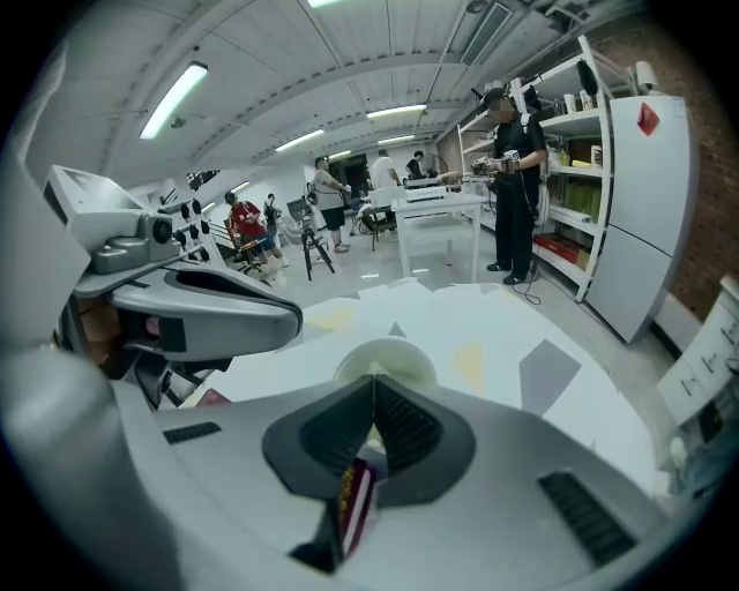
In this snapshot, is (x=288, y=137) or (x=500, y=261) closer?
(x=500, y=261)

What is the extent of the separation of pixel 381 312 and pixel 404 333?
0.220ft

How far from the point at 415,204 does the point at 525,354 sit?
41.58 inches

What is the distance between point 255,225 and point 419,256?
267.1 centimetres

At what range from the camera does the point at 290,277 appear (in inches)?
103.28

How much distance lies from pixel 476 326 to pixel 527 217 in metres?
1.528

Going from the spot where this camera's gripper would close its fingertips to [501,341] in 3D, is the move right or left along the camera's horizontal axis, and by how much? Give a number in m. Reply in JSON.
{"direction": "right", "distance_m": 0.174}

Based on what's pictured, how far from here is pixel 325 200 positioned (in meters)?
2.438

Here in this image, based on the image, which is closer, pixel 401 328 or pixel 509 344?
pixel 509 344

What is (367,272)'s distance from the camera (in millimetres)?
2197

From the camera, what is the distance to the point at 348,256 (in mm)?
2837

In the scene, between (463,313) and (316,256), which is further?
(316,256)

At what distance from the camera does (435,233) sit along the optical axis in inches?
44.13

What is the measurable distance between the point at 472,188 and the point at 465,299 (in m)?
3.424

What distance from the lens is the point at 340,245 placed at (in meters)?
3.085

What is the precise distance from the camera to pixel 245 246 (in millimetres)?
2201

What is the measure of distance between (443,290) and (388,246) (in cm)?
263.2

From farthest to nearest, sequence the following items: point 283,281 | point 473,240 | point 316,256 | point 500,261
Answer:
point 316,256
point 283,281
point 500,261
point 473,240

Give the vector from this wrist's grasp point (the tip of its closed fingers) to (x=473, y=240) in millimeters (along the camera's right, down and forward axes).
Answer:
(661, -386, 946)

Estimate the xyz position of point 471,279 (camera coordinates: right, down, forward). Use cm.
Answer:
(72.0, -7.9, 121.6)

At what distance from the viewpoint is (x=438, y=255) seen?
2.135 metres

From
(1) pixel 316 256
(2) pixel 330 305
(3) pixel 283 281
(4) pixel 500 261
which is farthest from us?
(1) pixel 316 256

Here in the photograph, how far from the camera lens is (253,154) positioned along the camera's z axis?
337.3 centimetres

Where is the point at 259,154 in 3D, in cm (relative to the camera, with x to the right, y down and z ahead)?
(-320.9, -375.2, 351.0)

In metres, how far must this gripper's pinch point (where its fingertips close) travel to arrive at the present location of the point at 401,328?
0.168

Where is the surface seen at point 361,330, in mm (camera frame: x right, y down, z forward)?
(-23, 67, 286)
